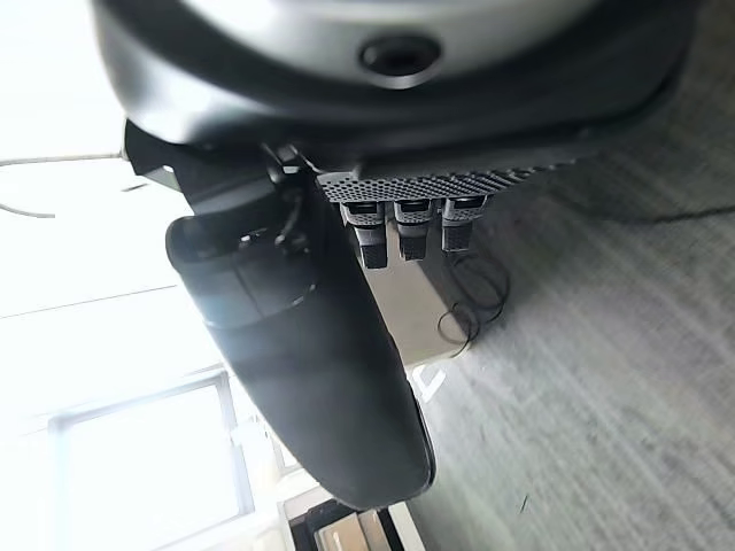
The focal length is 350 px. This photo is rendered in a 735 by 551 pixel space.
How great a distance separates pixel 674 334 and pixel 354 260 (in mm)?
777

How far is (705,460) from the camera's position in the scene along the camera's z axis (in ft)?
1.994

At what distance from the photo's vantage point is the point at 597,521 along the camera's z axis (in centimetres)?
85.6

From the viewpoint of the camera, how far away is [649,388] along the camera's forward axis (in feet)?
2.212

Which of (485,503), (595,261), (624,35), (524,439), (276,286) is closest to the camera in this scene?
(624,35)

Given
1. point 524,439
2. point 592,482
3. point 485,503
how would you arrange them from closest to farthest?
1. point 592,482
2. point 524,439
3. point 485,503

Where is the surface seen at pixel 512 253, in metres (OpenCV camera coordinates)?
(0.387, -0.092, 0.912)

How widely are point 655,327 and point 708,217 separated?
215 mm

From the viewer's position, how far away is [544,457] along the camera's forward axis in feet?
3.192

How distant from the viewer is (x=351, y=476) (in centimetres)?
9.1

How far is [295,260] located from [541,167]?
2.03 inches

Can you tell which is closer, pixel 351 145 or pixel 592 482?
pixel 351 145

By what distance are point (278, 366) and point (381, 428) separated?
0.103 ft

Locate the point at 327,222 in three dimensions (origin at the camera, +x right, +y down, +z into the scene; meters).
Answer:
(-0.008, -0.014, 0.075)

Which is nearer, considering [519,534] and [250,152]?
[250,152]

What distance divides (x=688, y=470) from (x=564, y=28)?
910 millimetres

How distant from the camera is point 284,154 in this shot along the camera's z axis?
2.49 inches

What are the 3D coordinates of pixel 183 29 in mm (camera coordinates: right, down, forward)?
(-23, -33, 44)

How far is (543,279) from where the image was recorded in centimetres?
84.7

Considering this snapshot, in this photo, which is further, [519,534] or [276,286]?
[519,534]

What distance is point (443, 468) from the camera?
1.526 metres

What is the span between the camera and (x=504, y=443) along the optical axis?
3.661ft
